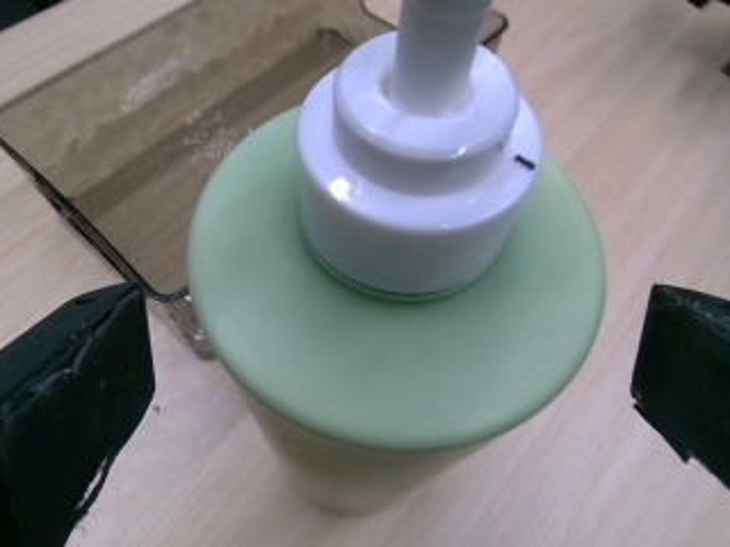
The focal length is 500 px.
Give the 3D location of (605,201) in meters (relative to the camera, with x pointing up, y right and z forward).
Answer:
(0.048, 0.159, 0.333)

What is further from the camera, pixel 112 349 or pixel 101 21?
pixel 101 21

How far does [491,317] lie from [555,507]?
0.622 ft

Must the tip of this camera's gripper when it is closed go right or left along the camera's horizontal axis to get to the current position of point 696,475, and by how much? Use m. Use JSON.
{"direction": "right", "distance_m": 0.161}

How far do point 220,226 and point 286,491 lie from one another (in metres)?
0.177

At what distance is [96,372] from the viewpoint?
2.82 inches

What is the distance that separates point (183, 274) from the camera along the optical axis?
11.44 inches

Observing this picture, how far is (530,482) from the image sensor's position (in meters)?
0.247

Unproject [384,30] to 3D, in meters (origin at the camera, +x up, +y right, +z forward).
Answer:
(0.182, 0.014, 0.370)

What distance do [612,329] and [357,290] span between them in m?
0.239

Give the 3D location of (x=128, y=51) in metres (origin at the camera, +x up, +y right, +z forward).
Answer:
(0.129, -0.137, 0.280)

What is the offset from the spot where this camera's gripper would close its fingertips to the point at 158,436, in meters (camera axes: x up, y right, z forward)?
(-0.075, -0.110, 0.133)

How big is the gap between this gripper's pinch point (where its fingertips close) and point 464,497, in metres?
0.169

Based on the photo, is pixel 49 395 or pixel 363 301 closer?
pixel 49 395

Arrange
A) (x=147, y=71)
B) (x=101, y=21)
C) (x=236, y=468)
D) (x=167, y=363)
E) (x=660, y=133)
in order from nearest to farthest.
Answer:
(x=236, y=468) → (x=167, y=363) → (x=147, y=71) → (x=660, y=133) → (x=101, y=21)

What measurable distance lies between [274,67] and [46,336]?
35.4 cm

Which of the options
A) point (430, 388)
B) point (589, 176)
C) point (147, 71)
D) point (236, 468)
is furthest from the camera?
point (589, 176)

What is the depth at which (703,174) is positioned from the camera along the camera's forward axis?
35.0 centimetres

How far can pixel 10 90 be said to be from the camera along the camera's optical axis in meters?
0.359

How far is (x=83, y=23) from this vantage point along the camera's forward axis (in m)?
0.399

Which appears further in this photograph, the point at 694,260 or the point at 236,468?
the point at 694,260

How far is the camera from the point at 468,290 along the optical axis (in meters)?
0.101

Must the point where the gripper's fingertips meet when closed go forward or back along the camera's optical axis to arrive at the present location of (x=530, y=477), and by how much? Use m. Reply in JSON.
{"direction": "forward", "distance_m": 0.135}

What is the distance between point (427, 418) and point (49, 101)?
0.280 m

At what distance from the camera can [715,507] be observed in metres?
0.246

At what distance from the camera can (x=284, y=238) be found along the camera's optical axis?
104 mm

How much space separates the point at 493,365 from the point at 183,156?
0.298 metres
